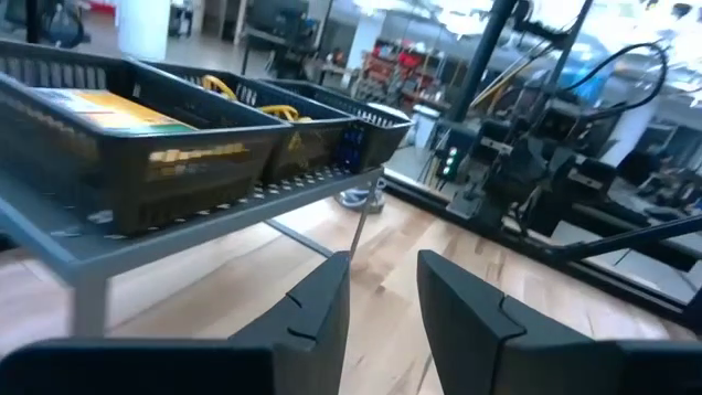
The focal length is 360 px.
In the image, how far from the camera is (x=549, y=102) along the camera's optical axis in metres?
0.517

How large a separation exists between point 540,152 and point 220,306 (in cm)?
44.8

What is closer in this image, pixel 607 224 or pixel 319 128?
pixel 319 128

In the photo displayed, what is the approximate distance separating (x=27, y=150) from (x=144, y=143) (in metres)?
0.076

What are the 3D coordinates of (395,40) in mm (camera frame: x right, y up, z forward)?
(420, 1477, 3362)

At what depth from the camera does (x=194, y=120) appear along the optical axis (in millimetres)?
259

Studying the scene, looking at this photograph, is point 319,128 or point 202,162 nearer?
point 202,162

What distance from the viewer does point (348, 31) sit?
3.481m

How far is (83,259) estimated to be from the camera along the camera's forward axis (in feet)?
0.495

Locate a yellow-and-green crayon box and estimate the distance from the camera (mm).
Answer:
(103, 107), 225 mm

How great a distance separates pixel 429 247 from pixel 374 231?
9.6cm

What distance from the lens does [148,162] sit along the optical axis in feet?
0.512

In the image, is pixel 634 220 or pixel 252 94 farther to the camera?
pixel 634 220

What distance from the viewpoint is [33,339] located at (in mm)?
243

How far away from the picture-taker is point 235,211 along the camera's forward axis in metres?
0.225

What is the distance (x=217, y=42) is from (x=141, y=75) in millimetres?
4063

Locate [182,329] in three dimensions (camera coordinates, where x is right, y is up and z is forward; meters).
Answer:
(-0.142, -0.112, 0.300)

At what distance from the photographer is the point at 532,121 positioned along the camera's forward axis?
1.718 feet
